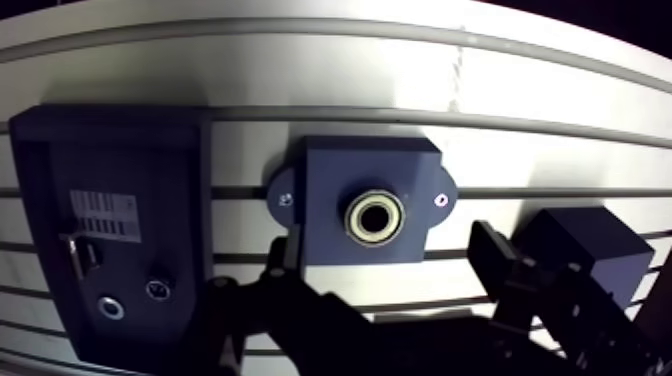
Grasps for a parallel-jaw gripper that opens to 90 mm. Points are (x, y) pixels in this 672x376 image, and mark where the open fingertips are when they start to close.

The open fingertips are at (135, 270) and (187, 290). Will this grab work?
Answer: Yes

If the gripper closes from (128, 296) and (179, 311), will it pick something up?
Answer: No

